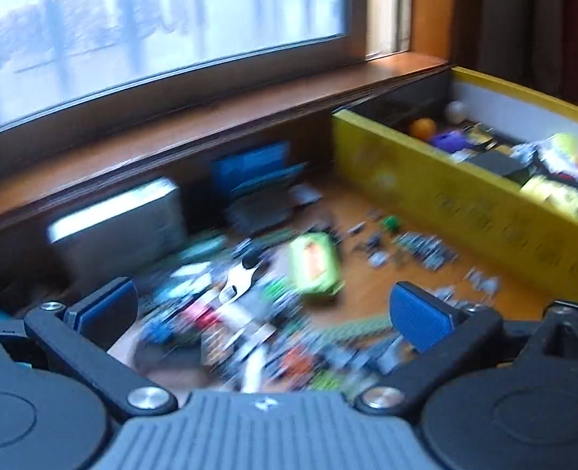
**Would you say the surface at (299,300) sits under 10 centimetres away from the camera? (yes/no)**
No.

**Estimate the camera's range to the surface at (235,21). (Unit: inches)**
19.3 inches.

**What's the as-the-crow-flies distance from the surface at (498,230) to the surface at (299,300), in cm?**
20.8 centimetres.

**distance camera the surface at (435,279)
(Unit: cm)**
37.7 centimetres.

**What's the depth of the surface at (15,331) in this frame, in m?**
0.082 metres.

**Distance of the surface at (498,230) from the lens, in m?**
0.363 metres.

